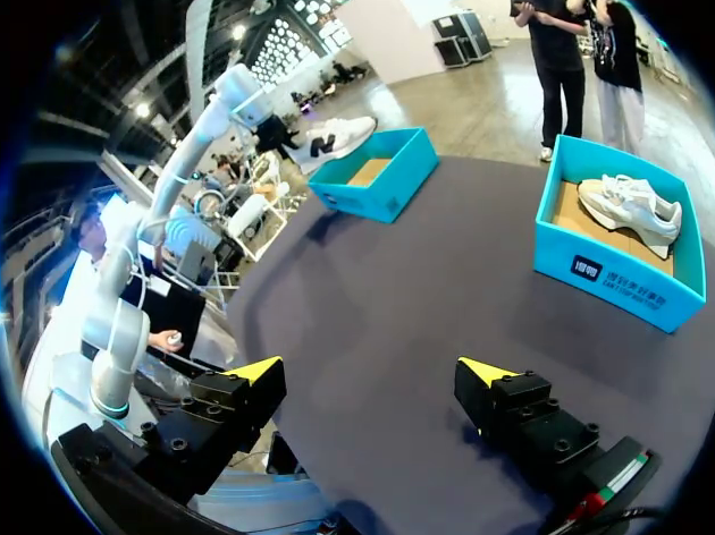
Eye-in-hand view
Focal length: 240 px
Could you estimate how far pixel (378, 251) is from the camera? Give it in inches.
About 25.4in.

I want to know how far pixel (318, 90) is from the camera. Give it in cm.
About 584.2cm.

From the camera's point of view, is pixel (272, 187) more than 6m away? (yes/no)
No.

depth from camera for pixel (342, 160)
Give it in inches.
About 35.5in.

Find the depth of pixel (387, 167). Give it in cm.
About 59.4cm.

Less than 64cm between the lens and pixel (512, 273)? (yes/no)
Yes.

